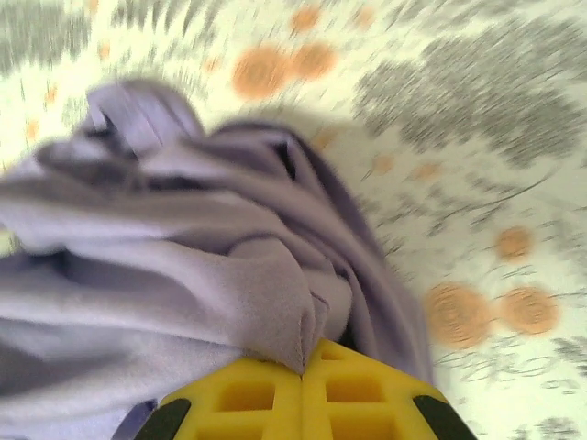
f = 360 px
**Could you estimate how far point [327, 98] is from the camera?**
25.9 cm

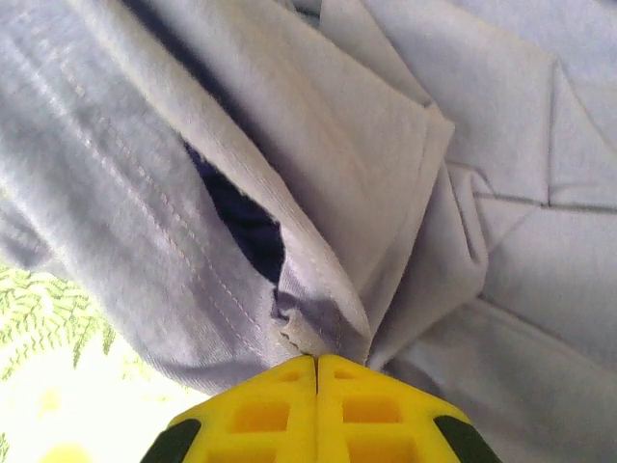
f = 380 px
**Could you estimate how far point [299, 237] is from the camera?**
9.0 cm

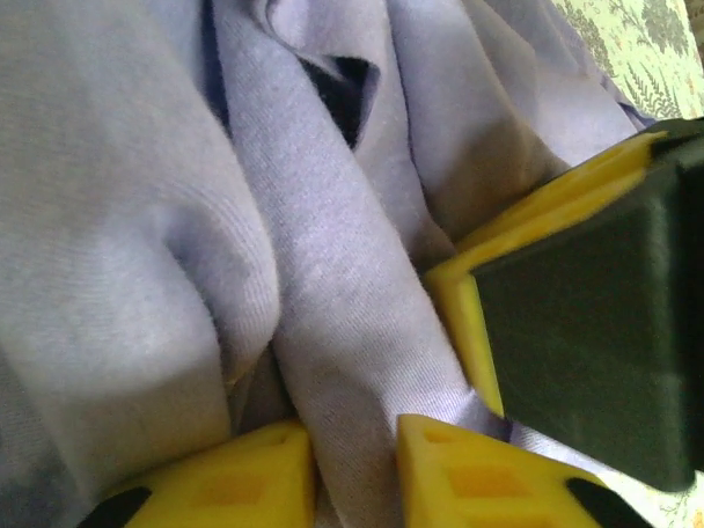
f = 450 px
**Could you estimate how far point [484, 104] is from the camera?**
12.8 cm

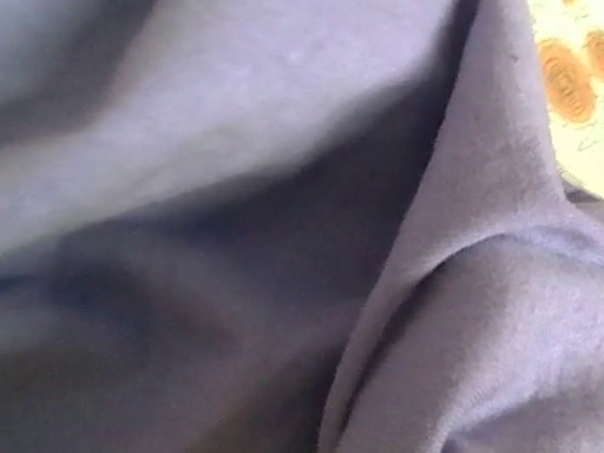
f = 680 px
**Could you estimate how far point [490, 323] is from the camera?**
7.8 cm

